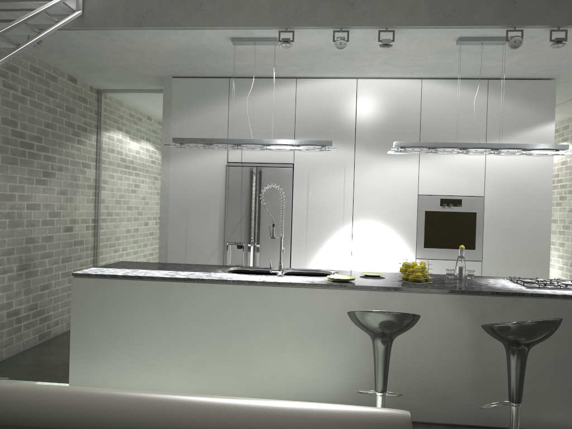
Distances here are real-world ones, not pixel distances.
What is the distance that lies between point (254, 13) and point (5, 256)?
3.22 m

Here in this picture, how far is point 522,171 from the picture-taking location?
17.4ft

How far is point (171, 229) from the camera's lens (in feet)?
18.6

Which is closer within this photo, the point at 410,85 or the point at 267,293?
the point at 267,293

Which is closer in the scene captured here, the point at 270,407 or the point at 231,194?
the point at 270,407

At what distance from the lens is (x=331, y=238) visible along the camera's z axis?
550 cm

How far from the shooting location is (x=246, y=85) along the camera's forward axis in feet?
18.3

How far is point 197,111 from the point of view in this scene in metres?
5.64

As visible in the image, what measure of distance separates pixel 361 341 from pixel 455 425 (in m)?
0.90

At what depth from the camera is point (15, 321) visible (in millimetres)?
4889

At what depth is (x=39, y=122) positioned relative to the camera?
5180 millimetres

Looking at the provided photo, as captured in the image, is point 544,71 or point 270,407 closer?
point 270,407

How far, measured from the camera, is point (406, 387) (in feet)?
11.7

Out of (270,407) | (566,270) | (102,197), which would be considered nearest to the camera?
(270,407)

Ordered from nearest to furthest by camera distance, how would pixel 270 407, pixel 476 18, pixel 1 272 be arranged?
1. pixel 270 407
2. pixel 476 18
3. pixel 1 272

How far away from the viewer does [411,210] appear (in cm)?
542

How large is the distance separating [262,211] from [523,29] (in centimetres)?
304

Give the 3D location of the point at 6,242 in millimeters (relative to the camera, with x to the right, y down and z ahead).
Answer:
(-2656, 263, 4715)

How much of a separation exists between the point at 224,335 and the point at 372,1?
9.39 ft

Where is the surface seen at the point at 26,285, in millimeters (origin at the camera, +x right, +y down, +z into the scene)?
(-2640, 719, 5039)

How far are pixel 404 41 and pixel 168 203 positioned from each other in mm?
3067

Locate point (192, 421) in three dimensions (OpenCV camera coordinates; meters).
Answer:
(-0.38, 0.84, 2.00)

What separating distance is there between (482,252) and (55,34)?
4.73 metres
